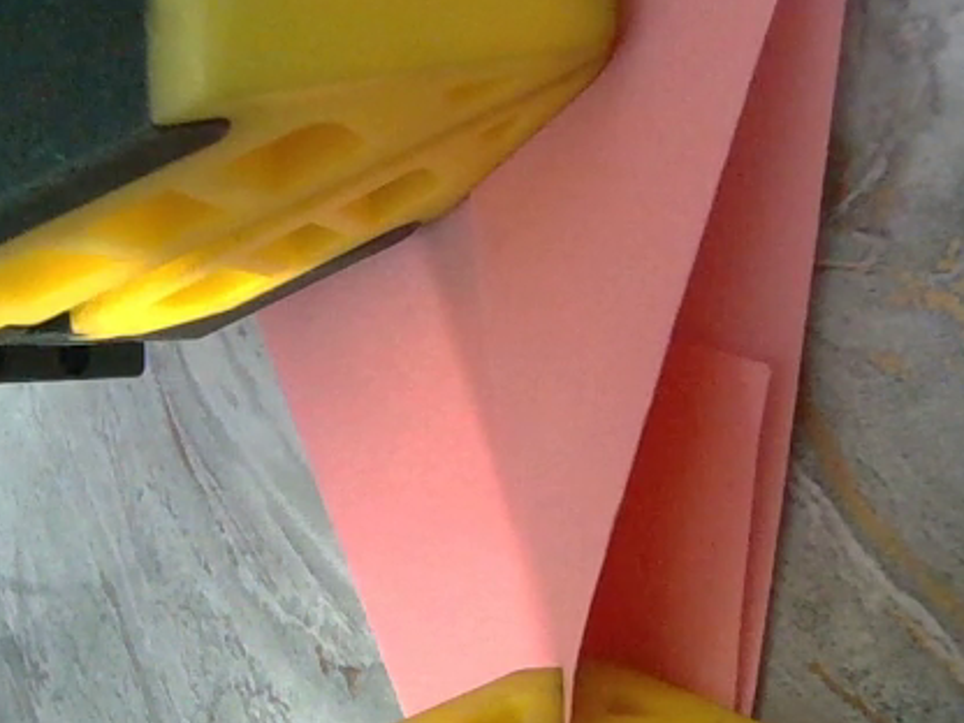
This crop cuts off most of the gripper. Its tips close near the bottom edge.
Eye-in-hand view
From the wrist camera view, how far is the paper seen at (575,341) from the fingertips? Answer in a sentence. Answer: The distance from the fingertips to the paper seen at (575,341) is 3.8 cm.
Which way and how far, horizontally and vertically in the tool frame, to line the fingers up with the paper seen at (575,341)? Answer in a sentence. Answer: To center the paper seen at (575,341) on the tool axis, the gripper moves 0.1 cm right and 3.4 cm up.
